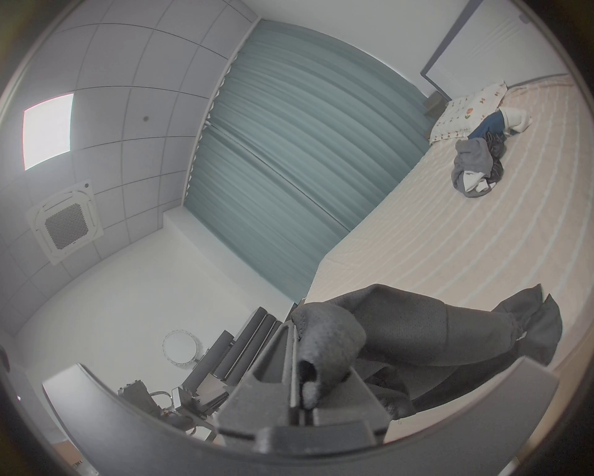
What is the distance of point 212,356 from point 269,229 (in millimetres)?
1893

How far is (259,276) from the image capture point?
107.82 inches

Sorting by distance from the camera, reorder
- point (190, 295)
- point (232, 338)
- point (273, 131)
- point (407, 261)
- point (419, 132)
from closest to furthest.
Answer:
1. point (407, 261)
2. point (419, 132)
3. point (273, 131)
4. point (232, 338)
5. point (190, 295)

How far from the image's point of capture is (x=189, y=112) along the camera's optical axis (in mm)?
1552

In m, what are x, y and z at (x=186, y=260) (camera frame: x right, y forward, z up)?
(-1.969, 2.494, -0.393)

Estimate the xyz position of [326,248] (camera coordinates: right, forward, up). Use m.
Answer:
(0.396, 2.116, -0.138)

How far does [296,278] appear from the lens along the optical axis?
2536 millimetres

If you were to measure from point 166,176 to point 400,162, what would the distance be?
3178 millimetres

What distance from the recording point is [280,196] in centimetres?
201.5

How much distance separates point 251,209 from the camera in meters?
2.244

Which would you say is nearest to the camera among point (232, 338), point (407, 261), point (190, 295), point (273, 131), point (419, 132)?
point (407, 261)

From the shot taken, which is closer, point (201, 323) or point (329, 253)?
point (329, 253)

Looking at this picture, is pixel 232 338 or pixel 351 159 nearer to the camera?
pixel 351 159

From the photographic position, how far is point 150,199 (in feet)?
6.432

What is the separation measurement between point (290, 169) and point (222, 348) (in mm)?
2442

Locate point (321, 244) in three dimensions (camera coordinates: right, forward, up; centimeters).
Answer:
(32.8, 211.3, -8.8)

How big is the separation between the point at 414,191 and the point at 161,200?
335.8cm

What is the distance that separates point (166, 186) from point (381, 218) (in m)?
3.036

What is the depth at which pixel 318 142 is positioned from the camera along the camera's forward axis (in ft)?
5.155

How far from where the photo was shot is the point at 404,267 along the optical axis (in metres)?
0.535

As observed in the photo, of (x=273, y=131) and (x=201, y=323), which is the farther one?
(x=201, y=323)

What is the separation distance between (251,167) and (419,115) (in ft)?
6.709

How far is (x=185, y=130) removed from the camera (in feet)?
5.595
